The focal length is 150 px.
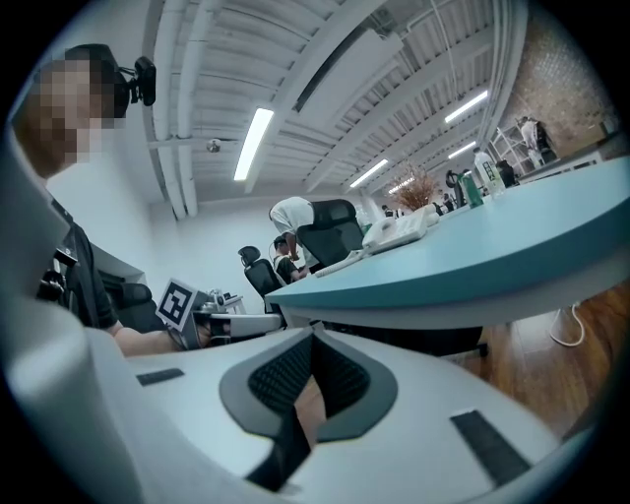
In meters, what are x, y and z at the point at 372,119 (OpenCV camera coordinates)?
(1.051, -2.453, 2.126)

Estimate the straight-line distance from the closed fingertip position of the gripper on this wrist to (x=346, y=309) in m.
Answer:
0.11

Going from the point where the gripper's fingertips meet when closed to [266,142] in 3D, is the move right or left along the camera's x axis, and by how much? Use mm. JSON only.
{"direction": "left", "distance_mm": 733}

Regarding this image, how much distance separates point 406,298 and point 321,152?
11.563ft

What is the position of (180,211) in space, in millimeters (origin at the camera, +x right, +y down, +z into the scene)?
(-2302, -687, 1969)

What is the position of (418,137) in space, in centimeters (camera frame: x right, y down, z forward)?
(258.8, -287.7, 274.4)

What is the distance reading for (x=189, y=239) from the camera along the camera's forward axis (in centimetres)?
212.4

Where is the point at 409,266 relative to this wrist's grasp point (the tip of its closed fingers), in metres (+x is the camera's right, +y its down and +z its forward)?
(0.110, -0.037, 0.042)

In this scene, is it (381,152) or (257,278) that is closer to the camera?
(257,278)

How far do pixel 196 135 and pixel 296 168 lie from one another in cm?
212.4

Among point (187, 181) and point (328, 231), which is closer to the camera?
point (328, 231)

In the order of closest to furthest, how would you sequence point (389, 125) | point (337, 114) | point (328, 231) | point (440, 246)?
point (440, 246) → point (328, 231) → point (337, 114) → point (389, 125)

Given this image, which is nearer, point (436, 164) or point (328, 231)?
point (328, 231)

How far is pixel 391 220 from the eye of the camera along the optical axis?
45.0 cm

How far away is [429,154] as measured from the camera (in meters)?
3.34

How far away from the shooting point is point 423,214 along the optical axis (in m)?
0.37

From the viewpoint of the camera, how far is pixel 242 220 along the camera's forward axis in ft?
8.86

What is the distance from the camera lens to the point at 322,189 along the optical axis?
13.108 ft

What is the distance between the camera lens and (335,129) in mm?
2393

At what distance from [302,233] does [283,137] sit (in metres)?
2.45

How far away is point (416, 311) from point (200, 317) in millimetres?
256

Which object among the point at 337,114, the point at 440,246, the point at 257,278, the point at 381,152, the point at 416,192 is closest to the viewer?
the point at 440,246

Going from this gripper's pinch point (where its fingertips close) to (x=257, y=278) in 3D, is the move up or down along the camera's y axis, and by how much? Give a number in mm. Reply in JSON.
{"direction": "down", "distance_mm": 224}

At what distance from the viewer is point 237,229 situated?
260.7cm

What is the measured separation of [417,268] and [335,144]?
356.9cm

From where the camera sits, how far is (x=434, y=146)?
3.15 meters

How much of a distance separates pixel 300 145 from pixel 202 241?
254.5 cm
